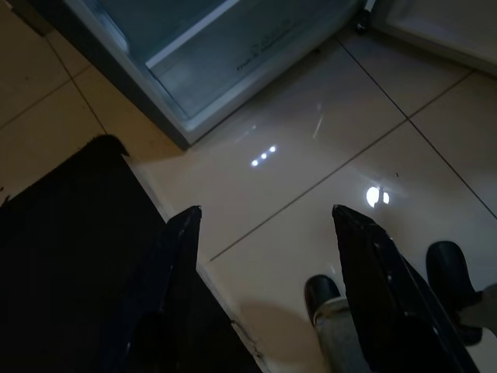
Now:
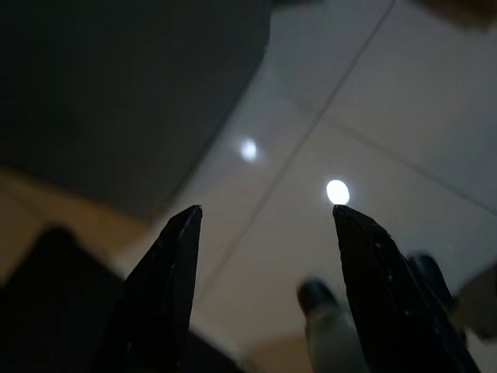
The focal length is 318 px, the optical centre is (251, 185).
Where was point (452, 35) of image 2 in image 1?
out of view
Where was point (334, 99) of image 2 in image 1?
[441, 100]
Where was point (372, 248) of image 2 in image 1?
on the gripper
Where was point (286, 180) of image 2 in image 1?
[356, 168]
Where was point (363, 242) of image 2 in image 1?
on the gripper
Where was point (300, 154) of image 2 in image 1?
[380, 146]
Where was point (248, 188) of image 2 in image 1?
[314, 162]
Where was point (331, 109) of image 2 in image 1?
[434, 109]
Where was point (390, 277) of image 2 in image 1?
on the gripper
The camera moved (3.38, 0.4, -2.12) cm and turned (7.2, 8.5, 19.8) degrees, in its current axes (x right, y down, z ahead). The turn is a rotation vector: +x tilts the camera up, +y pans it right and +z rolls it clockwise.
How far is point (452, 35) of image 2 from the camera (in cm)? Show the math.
In image 1: out of view, so can't triangulate
Depth ~ 88.2 cm
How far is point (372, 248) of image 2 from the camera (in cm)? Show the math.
In image 1: it moves with the camera, so can't triangulate
Depth ~ 8.2 cm
